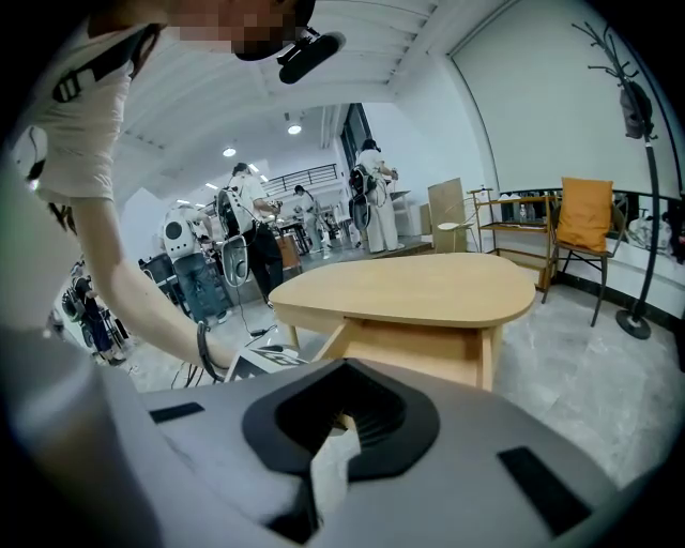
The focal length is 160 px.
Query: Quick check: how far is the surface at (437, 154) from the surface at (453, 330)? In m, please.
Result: 2.38 metres
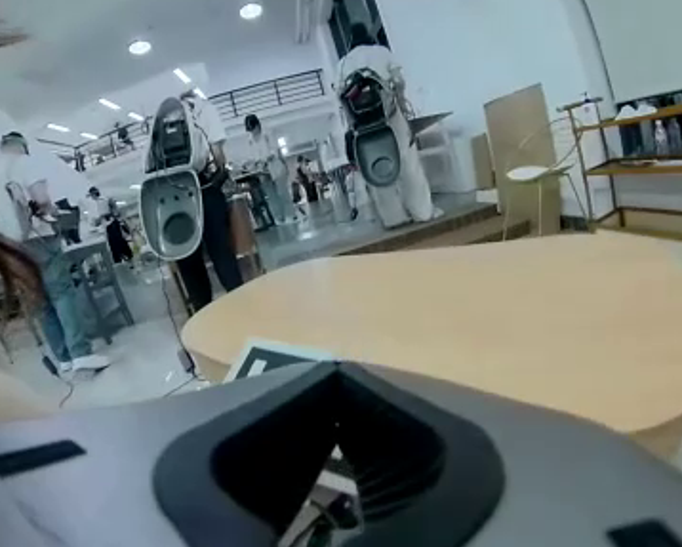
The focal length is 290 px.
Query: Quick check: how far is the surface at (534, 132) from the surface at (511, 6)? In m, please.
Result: 0.89 metres
